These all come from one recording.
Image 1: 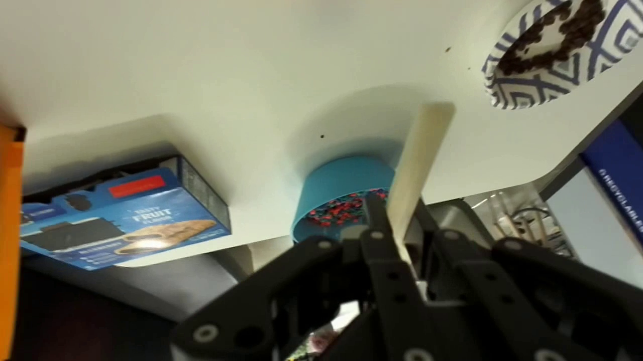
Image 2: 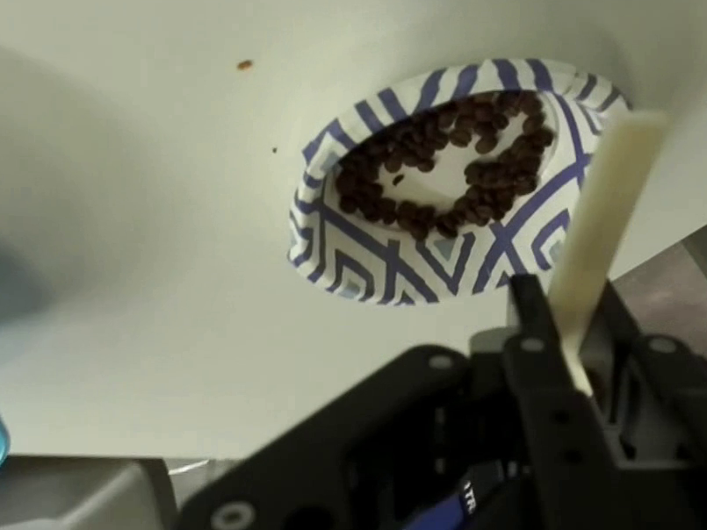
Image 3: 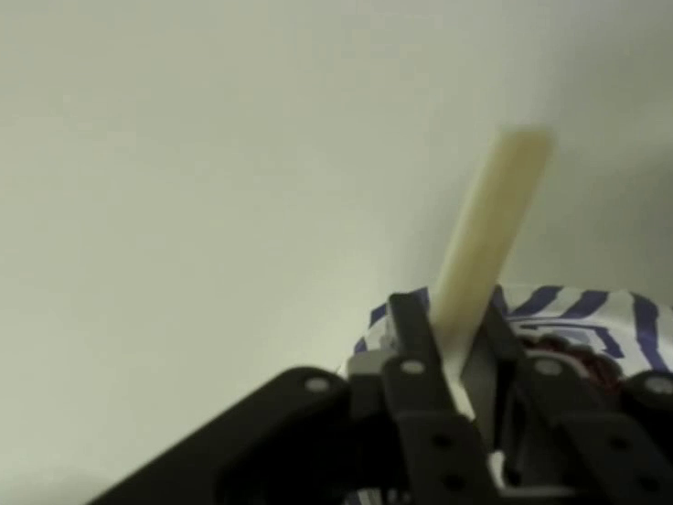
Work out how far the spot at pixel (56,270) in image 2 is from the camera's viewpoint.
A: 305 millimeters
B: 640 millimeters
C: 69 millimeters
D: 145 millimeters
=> A
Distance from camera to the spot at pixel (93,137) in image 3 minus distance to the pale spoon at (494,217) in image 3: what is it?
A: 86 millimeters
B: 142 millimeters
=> A
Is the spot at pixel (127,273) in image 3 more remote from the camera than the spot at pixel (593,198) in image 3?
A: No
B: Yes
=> B
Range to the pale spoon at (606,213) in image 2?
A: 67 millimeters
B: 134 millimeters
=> B
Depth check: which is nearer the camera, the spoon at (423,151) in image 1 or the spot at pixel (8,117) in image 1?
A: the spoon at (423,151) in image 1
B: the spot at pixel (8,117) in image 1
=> A
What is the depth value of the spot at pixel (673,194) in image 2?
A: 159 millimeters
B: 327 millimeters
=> B
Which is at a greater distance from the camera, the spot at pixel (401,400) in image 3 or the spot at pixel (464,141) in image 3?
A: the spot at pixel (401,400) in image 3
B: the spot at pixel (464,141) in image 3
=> B
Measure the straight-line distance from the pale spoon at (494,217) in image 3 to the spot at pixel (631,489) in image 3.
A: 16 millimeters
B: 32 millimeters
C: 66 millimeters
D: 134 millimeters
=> C
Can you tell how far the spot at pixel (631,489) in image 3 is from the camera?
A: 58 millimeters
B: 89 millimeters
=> B
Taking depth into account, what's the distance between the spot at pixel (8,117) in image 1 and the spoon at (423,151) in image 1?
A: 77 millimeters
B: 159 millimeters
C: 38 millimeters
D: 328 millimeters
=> D
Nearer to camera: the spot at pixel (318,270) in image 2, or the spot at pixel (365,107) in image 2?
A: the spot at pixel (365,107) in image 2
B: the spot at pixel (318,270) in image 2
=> A
